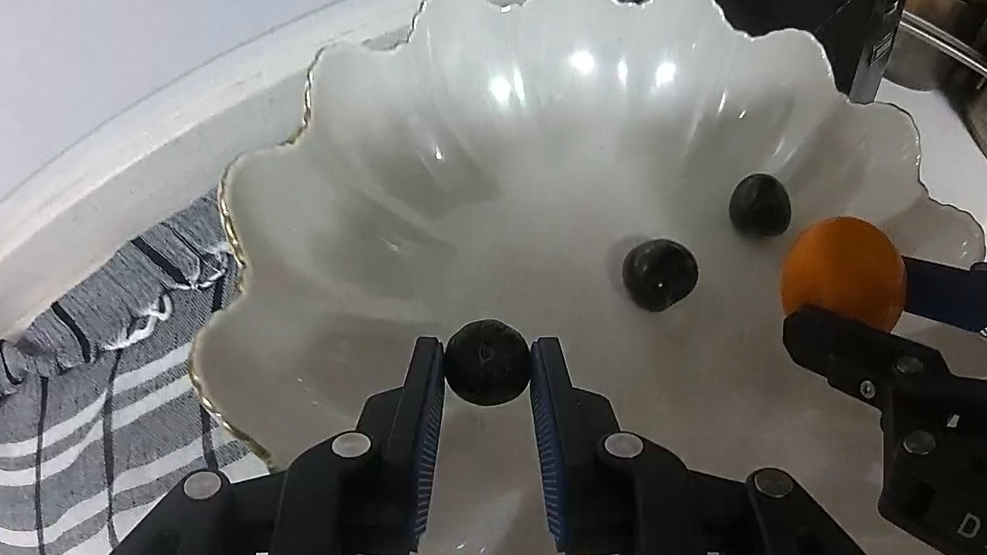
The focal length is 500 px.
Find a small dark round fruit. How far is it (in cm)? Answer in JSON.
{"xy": [489, 369], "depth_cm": 11.7}
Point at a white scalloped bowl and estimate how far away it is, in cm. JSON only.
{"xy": [362, 162], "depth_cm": 19.1}
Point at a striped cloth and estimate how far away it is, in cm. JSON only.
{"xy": [88, 364], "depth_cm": 17.9}
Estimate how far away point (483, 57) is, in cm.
21.4
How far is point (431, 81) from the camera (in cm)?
20.6
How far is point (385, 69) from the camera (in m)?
0.194
